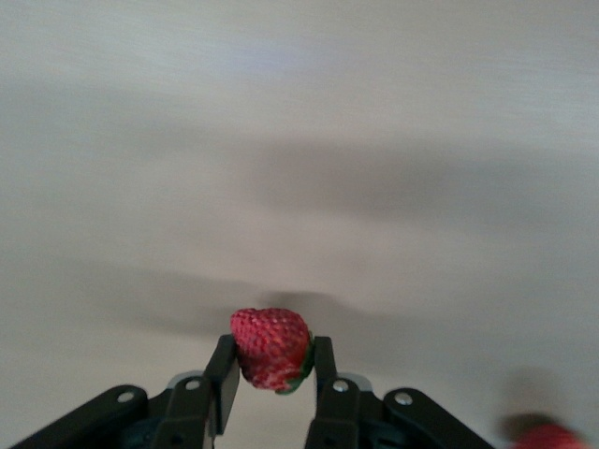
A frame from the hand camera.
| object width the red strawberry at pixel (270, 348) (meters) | 0.03 |
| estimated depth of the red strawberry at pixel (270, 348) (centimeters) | 14 |
